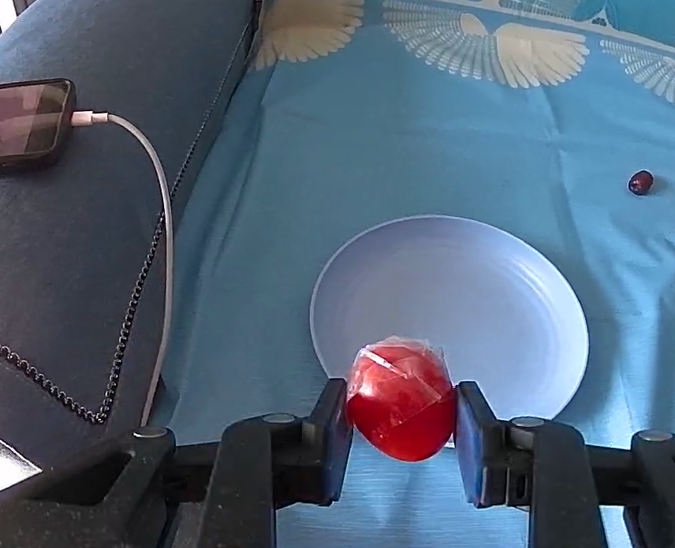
the plate at x=486, y=278 distance from viewpoint ... 17.6 inches.
depth to the wrapped red fruit at x=400, y=406 ... 5.5 inches.
depth to point x=643, y=121 ... 23.7 inches.
point x=563, y=404 depth value ... 14.3 inches.
d(the wrapped red fruit at x=400, y=406, the plate at x=486, y=278) ... 12.9 inches.
point x=65, y=397 distance to camera ... 11.3 inches.
estimated depth of point x=124, y=232 ... 14.1 inches.
viewer distance to point x=557, y=367 ... 15.4 inches.
